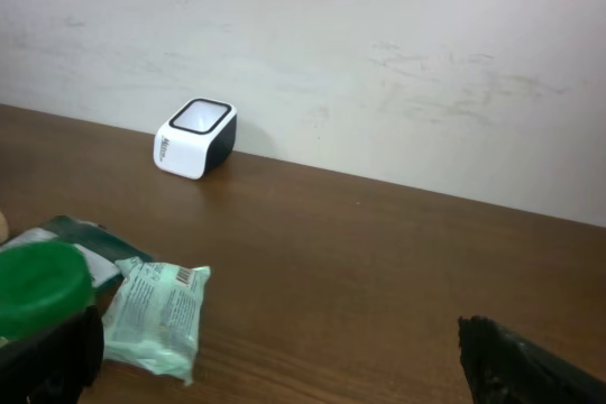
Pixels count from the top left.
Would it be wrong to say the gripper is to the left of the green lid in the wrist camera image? yes
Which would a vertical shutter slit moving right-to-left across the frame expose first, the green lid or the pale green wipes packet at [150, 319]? the pale green wipes packet
